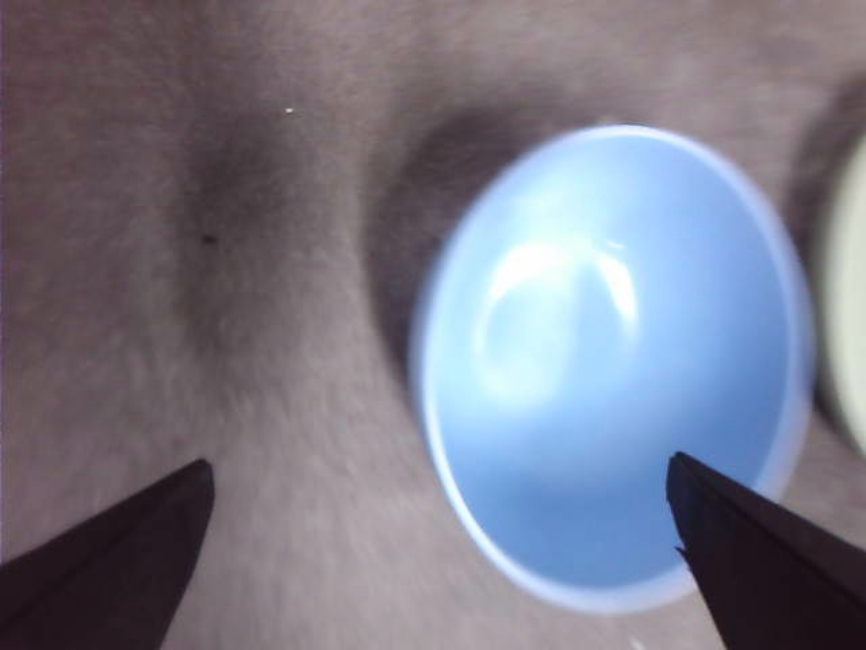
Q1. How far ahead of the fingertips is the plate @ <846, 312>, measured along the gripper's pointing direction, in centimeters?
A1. 15.4 centimeters

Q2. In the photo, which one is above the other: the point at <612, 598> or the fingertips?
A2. the fingertips

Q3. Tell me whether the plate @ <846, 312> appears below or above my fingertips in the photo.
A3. above

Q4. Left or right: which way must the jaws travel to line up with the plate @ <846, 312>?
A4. right

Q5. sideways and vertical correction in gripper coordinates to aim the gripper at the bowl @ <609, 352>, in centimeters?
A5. right 6.3 centimeters, down 2.2 centimeters

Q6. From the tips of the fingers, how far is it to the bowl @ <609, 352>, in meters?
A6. 0.132 meters

